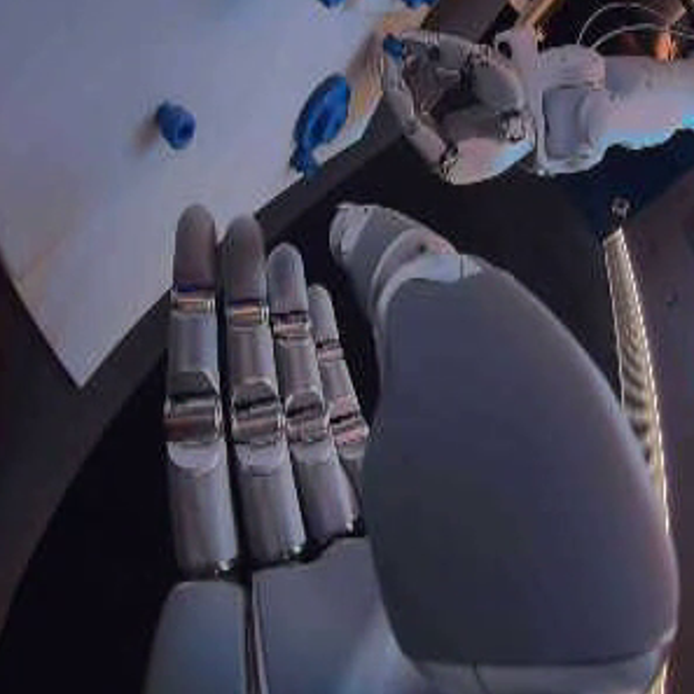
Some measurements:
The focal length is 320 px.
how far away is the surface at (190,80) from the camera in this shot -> 11.9cm
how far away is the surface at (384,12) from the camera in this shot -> 20.5cm
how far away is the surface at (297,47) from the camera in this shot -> 16.6cm
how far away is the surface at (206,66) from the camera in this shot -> 12.0cm
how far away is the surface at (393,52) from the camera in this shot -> 23.2cm
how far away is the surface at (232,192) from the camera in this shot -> 23.3cm
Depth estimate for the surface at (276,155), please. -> 25.3cm
